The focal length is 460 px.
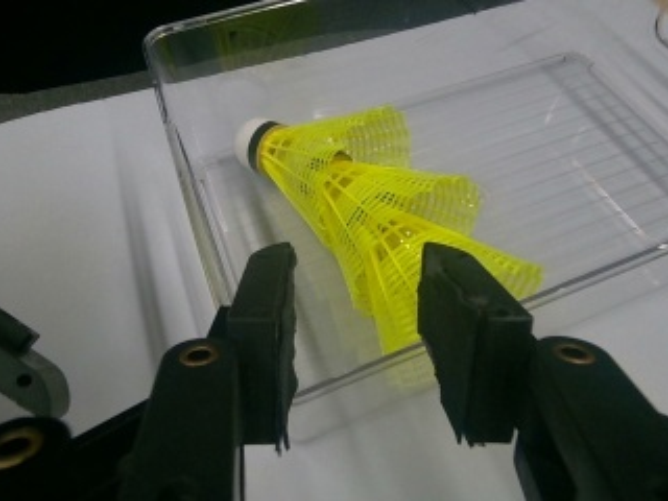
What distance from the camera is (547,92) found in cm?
27.9

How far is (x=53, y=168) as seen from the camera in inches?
9.40

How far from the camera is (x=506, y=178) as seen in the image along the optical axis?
0.243 m

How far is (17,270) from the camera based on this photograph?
20.7cm

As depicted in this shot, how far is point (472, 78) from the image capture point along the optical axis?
0.284 m

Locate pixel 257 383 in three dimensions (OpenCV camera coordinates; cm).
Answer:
(-1.2, 2.1, 7.2)

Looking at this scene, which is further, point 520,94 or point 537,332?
point 520,94

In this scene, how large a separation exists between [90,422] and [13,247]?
9.9cm

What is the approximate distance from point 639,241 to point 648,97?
112 millimetres

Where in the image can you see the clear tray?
(191, 147)

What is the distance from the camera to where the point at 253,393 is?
7.2cm

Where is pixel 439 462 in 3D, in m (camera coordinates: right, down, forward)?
(0.039, 0.080, 0.171)

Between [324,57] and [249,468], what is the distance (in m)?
0.241

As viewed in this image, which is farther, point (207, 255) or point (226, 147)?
point (226, 147)

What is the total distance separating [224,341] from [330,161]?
4.94 inches

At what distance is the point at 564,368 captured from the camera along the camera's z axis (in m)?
0.066

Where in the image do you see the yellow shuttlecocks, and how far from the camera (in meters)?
[368, 209], 0.167 meters

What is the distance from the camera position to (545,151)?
0.833 feet

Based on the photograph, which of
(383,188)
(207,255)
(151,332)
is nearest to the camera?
(383,188)
